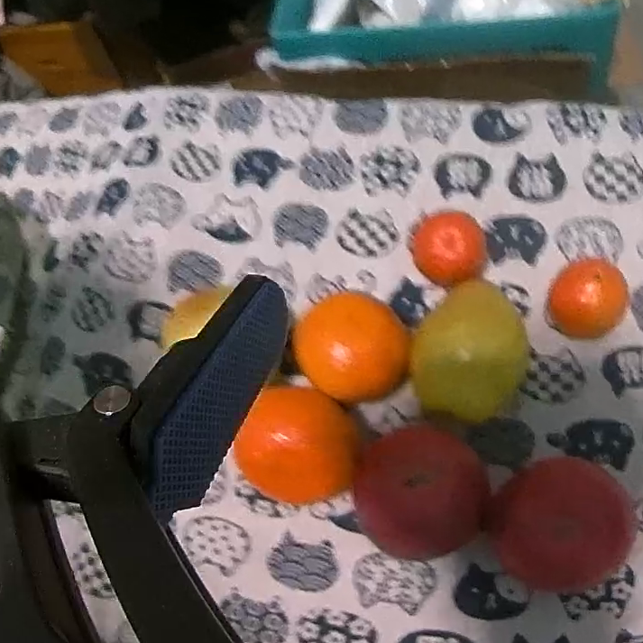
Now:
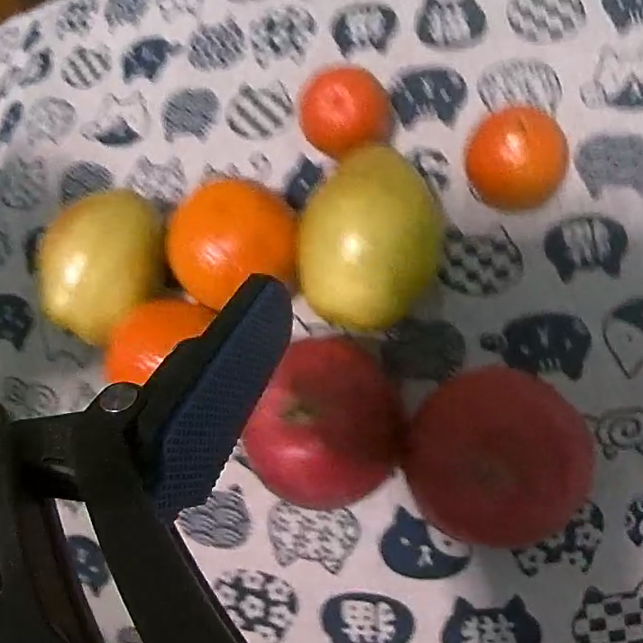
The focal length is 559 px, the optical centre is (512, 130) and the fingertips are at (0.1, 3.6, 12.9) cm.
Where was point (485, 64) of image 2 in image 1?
[563, 218]
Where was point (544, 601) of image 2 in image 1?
[584, 640]
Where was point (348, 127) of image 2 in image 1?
[458, 264]
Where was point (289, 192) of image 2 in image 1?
[394, 307]
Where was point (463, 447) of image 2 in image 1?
[546, 513]
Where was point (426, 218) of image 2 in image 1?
[520, 342]
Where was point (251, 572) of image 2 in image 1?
[335, 611]
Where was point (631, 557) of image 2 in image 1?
out of view
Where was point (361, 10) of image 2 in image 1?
[460, 159]
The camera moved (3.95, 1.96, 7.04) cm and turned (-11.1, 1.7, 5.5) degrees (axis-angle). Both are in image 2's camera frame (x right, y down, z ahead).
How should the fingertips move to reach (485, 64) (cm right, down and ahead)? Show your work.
Match in image 1: (563, 218)
Lens distortion: small
Corrected for the turn = (563, 218) rotated by (11.1, -1.7, -5.5) degrees = (549, 105)
Shift in x = 549 - 485 = 64 px
Pixels from centre = 549 - 512 = 37 px
Depth = (focal length * move right - pixels from centre * move ahead) / shift = (559 * 3.95 - 37 * 7.04) / 64 = (2208.05 - 260.48) / 64 = 1947.57 / 64 = 30.4 cm
Right of the camera = (x - centre x) * depth / focal length = (485 - 512) * 30.4 / 559 = -1.5 cm
Down from the camera = (y - centre y) * depth / focal length = (64 - 130) * 30.4 / 559 = -3.6 cm
From the fingertips = (right, down, depth) - fingertips = (-1.5, -3.6, 30.4) - (0.1, 3.6, 12.9) = (-1.6, -7.2, 17.5) cm
Between the fingers? no
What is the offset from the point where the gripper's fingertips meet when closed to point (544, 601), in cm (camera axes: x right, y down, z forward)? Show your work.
Match in image 1: (584, 640)
Lens distortion: too large to triangulate
Depth by eye ≈ 16.4 cm
Right of the camera ≈ 1.3 cm
Down from the camera ≈ 19.0 cm
From the fingertips = (right, down, depth) - fingertips = (1.3, 19.0, 16.4) - (0.1, 3.6, 12.9) = (1.2, 15.4, 3.5) cm
Between the fingers? no
